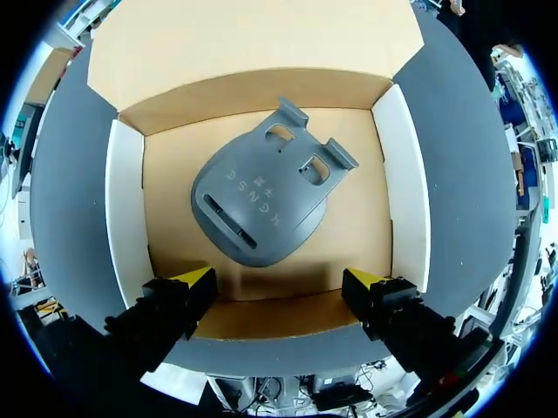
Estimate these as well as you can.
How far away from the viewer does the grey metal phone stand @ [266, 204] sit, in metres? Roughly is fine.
0.10
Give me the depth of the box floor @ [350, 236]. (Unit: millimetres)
118
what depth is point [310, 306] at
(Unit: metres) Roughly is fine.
0.10
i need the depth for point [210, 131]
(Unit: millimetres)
115
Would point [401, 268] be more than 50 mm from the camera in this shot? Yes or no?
yes
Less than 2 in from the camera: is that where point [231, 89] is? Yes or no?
no
